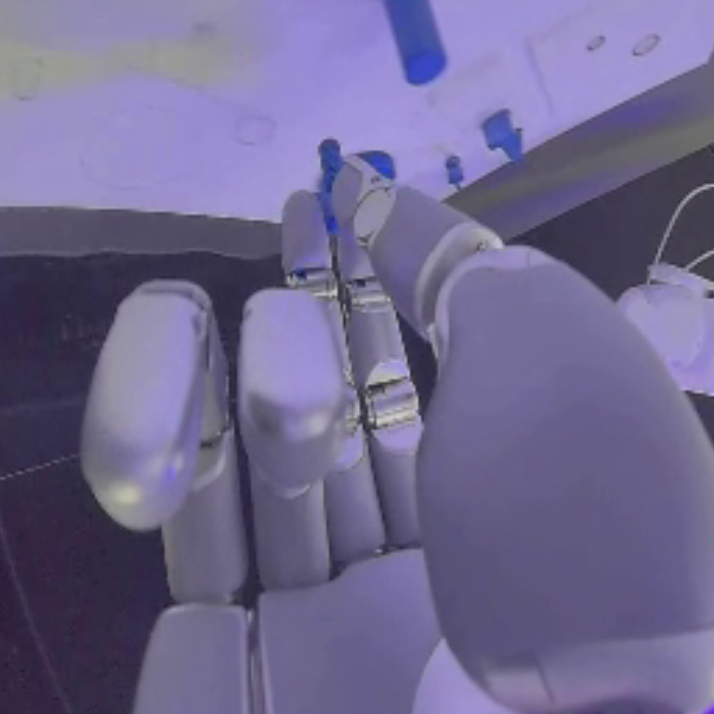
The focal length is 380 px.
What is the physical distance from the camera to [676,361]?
295 millimetres

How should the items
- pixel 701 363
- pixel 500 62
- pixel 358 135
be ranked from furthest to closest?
pixel 701 363
pixel 358 135
pixel 500 62

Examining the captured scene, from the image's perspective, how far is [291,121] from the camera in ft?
0.657

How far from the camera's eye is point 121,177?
0.189m

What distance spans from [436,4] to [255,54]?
84mm

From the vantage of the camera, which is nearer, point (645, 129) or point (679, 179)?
point (645, 129)

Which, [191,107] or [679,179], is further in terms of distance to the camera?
[679,179]

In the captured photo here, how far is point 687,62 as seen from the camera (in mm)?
197

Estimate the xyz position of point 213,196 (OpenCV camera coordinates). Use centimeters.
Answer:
(-10.2, -8.5, 24.6)

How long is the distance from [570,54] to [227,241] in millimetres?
288

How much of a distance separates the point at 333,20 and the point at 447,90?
0.307 ft

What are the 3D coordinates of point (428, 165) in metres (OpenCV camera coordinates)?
(0.056, -0.129, 0.297)

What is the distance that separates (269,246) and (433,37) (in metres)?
0.274

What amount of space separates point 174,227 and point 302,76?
0.148m

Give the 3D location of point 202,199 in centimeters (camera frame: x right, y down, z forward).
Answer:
(-10.9, -8.3, 24.4)

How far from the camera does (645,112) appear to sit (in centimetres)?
29.0

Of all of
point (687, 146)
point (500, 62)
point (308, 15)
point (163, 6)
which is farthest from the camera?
point (687, 146)

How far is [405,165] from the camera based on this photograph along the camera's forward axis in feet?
0.947

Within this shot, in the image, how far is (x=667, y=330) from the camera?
0.968ft

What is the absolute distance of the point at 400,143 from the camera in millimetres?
254

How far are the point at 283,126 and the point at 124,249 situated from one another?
0.157 metres

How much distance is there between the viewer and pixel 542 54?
0.180 metres

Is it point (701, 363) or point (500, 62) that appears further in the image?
point (701, 363)
